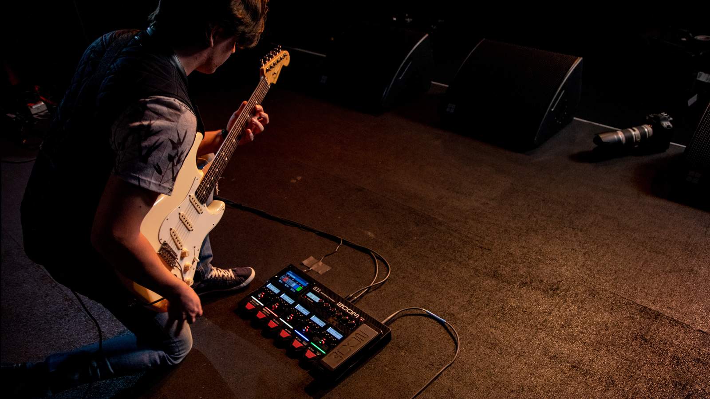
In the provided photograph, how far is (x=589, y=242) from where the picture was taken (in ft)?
6.96

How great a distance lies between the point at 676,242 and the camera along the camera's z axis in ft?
6.91

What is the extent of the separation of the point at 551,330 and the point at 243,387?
3.51 feet

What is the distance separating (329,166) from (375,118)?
0.72 metres

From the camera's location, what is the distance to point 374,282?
1.91m

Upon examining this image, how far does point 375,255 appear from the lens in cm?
204

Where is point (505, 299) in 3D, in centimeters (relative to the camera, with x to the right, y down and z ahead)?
(57, 38, 184)

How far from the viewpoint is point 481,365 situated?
5.23 feet

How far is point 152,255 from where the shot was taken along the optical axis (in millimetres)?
1142

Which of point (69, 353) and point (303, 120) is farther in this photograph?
point (303, 120)

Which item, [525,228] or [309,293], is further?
[525,228]

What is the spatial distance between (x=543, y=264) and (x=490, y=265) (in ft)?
0.71

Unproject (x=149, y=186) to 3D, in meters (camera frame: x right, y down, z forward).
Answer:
(-0.44, -0.03, 1.04)

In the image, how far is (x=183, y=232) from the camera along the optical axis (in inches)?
56.4

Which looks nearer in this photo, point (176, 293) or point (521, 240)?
point (176, 293)

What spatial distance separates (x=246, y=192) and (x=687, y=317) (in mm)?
1954

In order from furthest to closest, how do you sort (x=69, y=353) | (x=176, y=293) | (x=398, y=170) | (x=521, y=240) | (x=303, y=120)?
(x=303, y=120) → (x=398, y=170) → (x=521, y=240) → (x=69, y=353) → (x=176, y=293)

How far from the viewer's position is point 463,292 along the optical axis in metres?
1.88

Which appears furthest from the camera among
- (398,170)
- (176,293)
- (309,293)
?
(398,170)

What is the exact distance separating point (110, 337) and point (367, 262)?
0.99m

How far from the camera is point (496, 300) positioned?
6.03ft

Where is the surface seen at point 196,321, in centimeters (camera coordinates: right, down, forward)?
(-58, 44, 177)

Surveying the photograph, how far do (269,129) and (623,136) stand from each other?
206cm
